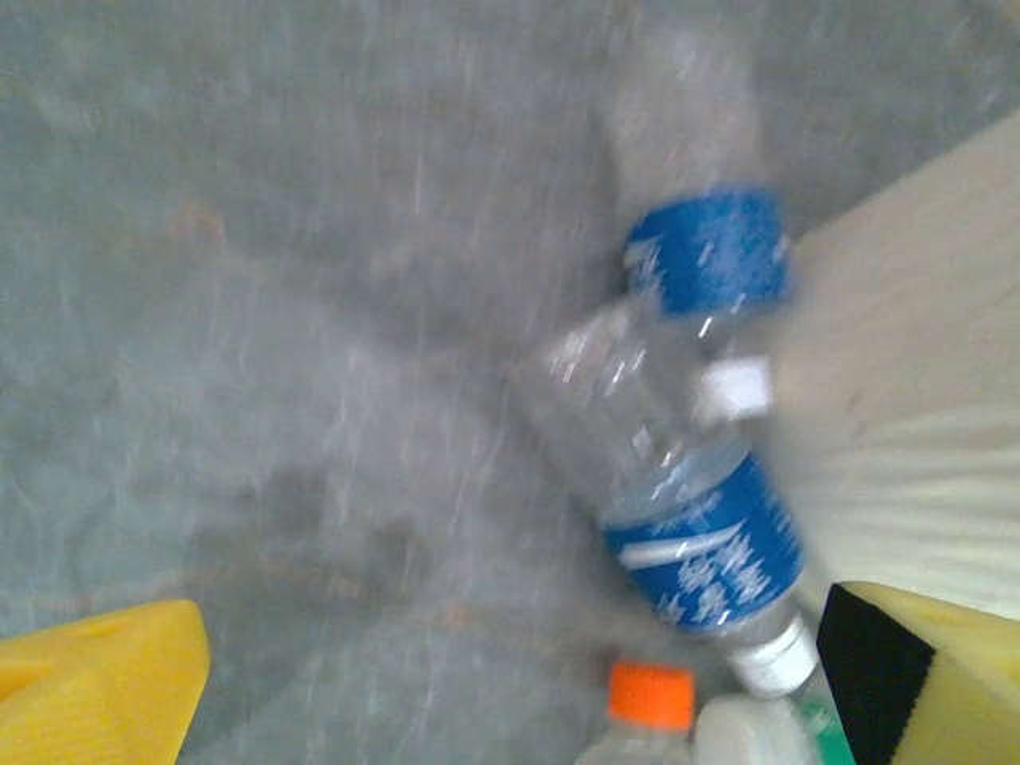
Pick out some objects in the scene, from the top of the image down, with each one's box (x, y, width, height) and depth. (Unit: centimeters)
- clear plastic water bottle: [604, 21, 186, 389], 23.9 cm
- beige cloth: [767, 113, 253, 504], 20.2 cm
- clear plastic water bottle: [512, 301, 306, 395], 21.9 cm
- white bottle: [577, 663, 116, 102], 22.3 cm
- white bottle: [695, 696, 159, 69], 24.2 cm

